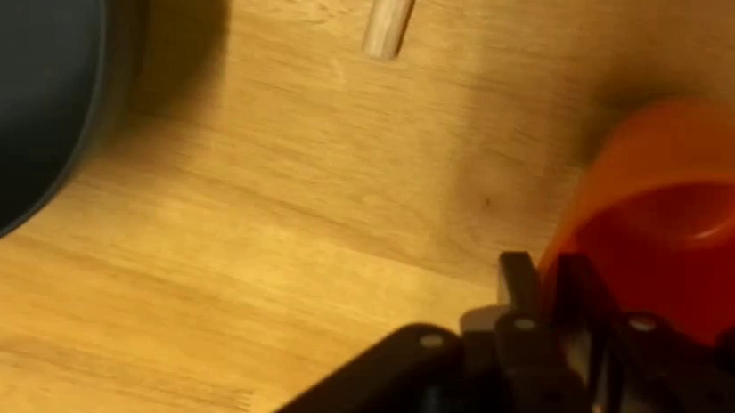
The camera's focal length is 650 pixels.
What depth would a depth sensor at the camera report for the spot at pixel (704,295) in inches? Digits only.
7.7
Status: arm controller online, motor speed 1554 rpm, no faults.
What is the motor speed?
The motor speed is 1554 rpm.
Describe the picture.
A black gripper is at an orange cup-like container on a wooden surface, with part of a dark round container and the end of a wooden stick also in view.
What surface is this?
It is a light wooden surface with visible grain.
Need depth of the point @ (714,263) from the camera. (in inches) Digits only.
8.1
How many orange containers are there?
Just one
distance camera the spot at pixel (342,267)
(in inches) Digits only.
10.4
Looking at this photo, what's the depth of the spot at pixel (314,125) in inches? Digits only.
9.7
